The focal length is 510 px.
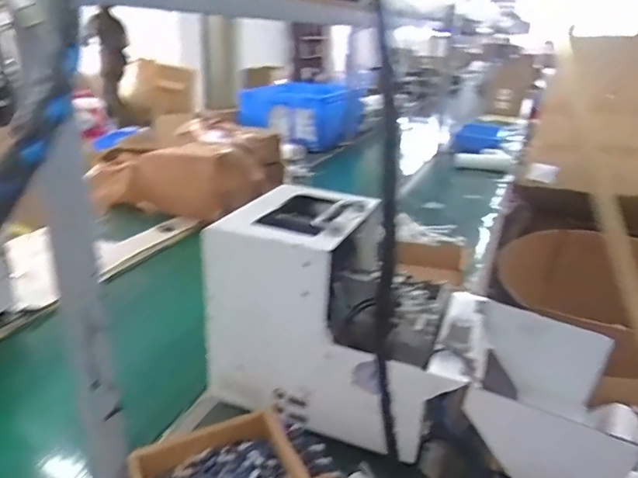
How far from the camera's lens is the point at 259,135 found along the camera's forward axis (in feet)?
4.930

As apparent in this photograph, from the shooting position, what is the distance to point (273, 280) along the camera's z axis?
0.620 m

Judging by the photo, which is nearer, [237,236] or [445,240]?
[237,236]

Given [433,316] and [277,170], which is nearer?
[433,316]

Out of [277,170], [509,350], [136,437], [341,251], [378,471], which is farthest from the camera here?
[277,170]

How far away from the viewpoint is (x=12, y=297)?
0.905 metres

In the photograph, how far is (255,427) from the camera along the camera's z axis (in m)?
0.610

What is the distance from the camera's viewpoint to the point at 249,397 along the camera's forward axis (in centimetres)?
69.5

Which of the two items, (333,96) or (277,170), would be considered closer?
(277,170)

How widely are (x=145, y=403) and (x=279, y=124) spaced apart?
52.70 inches

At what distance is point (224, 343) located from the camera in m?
0.681

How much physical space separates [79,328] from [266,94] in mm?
1837

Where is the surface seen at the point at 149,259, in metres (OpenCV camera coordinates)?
(-0.416, 0.050, 1.239)

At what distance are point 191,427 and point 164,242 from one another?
24.85 inches

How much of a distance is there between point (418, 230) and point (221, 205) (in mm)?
531

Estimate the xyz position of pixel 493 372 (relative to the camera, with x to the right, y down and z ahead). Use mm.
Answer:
(244, 188, 709)

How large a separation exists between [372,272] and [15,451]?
76.1cm

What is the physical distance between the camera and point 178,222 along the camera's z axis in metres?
1.376

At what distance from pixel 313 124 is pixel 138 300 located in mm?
1160

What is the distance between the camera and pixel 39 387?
96.2 centimetres

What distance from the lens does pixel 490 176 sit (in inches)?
84.82

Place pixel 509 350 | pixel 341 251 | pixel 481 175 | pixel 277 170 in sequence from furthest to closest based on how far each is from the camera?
pixel 481 175
pixel 277 170
pixel 509 350
pixel 341 251

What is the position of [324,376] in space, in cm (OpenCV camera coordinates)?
(0.6, 17.4, 63.9)
